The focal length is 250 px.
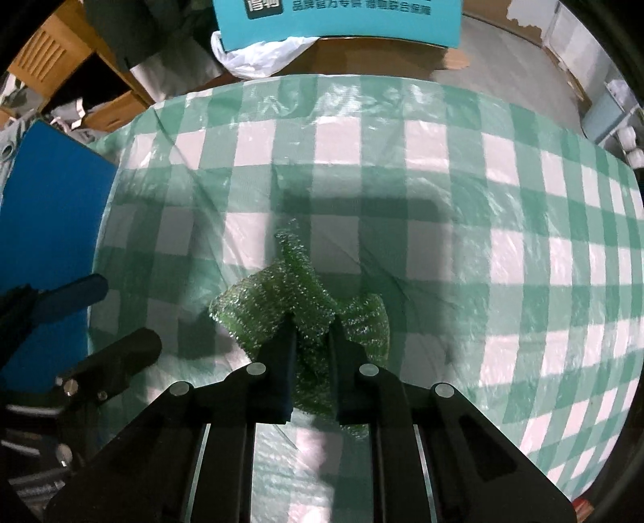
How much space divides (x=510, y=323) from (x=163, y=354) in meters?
0.240

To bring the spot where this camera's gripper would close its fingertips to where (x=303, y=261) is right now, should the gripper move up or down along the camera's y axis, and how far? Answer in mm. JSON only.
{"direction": "up", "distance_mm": 36}

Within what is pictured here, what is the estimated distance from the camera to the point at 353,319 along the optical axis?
0.121 metres

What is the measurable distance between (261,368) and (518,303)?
0.161 meters

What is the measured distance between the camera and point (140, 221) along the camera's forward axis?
0.159m

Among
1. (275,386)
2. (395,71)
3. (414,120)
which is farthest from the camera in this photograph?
(395,71)

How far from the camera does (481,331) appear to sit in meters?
0.125

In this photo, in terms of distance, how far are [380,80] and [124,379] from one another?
0.722 feet

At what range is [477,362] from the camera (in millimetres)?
121

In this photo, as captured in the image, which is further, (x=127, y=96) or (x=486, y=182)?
(x=127, y=96)

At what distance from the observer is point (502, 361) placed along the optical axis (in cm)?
11.8

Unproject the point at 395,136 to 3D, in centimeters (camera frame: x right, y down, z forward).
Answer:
(5.4, -8.1, 14.1)

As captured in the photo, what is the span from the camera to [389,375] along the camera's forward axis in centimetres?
7.5

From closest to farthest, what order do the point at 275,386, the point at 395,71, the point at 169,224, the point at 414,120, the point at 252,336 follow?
the point at 275,386 → the point at 252,336 → the point at 414,120 → the point at 169,224 → the point at 395,71

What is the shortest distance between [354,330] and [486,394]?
0.352 ft

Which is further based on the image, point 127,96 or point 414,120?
point 127,96

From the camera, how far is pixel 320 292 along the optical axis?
0.115 m

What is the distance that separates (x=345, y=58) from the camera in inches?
11.26

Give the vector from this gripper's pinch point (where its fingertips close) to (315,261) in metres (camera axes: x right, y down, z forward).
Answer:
(0.001, -0.036, 0.017)

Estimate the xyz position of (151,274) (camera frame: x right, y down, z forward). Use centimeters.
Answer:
(-11.7, 1.0, 15.4)

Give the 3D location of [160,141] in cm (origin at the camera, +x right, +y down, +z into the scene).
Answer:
(-12.8, -10.2, 16.5)

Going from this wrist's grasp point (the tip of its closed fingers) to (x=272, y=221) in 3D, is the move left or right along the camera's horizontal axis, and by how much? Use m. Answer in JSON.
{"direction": "left", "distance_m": 0.025}

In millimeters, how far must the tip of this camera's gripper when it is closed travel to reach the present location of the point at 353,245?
53

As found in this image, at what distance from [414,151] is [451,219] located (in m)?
0.049

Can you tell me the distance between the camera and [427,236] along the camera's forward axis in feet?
0.451

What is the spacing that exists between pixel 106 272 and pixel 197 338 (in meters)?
0.102
